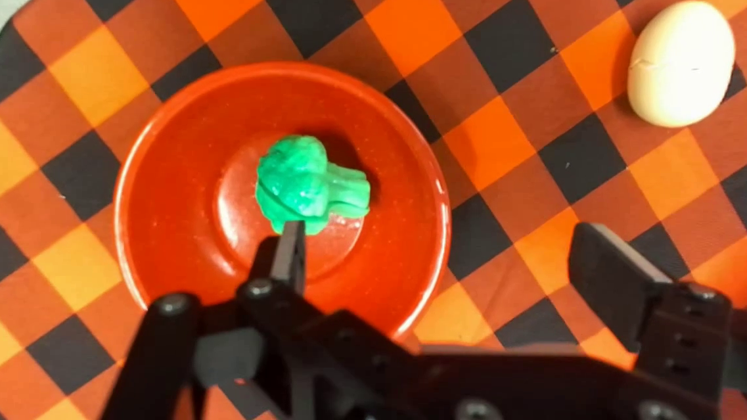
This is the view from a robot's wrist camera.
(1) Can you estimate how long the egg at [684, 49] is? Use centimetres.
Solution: 6.3 centimetres
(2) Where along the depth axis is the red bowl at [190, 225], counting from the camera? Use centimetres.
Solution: 27.1 centimetres
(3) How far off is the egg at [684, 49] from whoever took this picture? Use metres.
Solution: 0.234 metres
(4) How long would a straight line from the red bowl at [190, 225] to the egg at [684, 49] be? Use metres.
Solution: 0.269 metres
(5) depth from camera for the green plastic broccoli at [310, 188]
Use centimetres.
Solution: 23.0 centimetres
